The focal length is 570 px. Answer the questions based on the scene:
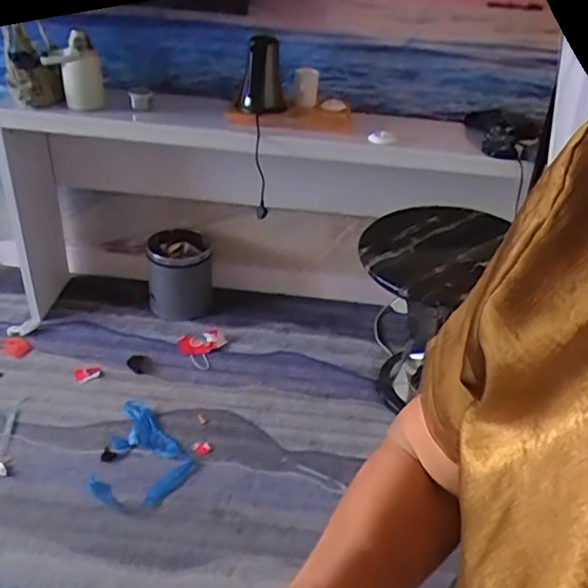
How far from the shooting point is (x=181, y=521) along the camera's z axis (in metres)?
1.407

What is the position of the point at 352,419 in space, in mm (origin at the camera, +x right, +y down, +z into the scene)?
(179, 385, 1741)

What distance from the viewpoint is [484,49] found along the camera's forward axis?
1.642 meters

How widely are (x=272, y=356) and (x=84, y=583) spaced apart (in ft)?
2.967

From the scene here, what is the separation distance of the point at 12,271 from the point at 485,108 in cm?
184.1

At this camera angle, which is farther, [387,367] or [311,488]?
[387,367]

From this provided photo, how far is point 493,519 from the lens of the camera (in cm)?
25.1

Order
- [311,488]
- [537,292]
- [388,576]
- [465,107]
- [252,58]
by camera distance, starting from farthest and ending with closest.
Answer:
1. [465,107]
2. [252,58]
3. [311,488]
4. [388,576]
5. [537,292]

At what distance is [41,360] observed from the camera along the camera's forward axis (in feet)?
6.032

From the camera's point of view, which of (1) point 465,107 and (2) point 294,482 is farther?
(1) point 465,107

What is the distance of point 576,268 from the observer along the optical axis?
0.233m

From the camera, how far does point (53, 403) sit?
5.454 feet

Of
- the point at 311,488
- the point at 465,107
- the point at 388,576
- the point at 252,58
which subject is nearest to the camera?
the point at 388,576

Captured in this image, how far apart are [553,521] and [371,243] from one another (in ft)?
4.538

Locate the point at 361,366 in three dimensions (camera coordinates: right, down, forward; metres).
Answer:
(0.237, 0.253, 1.996)

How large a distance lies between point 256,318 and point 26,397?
82.6 cm

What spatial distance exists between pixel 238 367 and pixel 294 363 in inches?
7.68

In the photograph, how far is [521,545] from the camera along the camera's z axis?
0.227 m

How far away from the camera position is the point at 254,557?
1.342 metres

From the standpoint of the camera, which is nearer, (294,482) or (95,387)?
(294,482)

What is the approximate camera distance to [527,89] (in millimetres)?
1836

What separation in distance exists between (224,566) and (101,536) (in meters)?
0.299

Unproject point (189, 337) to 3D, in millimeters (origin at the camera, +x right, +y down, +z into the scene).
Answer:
(-372, 154, 2023)
